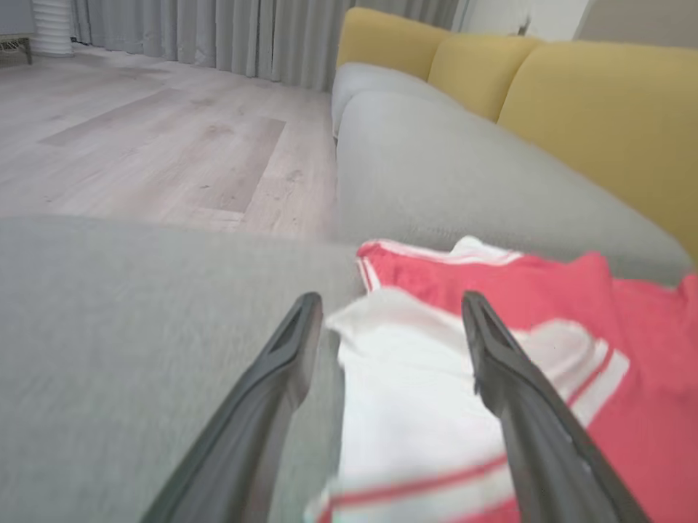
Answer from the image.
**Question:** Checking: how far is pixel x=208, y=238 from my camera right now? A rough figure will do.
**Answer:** approx. 26 centimetres

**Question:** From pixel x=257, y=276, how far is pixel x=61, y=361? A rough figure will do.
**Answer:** approx. 10 centimetres

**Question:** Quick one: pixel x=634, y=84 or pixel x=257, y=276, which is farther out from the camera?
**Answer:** pixel x=634, y=84

